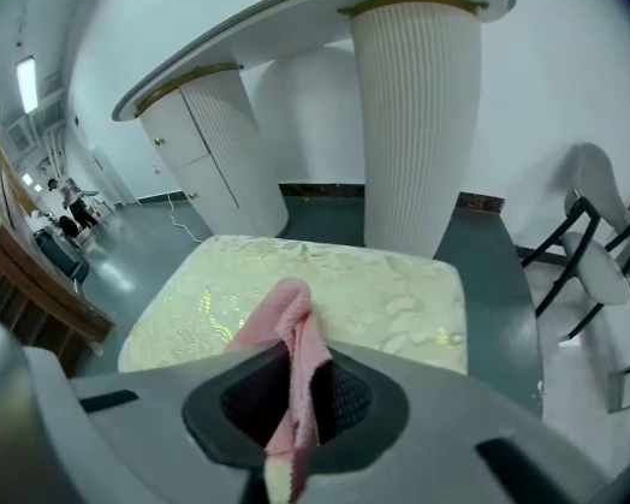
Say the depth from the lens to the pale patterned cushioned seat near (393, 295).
about 14.5 centimetres
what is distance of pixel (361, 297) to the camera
about 14.9 centimetres
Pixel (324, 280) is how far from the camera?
about 16.6 centimetres
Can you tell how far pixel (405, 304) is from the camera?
about 13.7 centimetres
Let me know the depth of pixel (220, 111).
about 43.1 centimetres
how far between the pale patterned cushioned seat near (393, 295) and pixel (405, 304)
about 1.3 centimetres
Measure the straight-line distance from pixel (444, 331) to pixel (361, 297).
about 7.2 centimetres
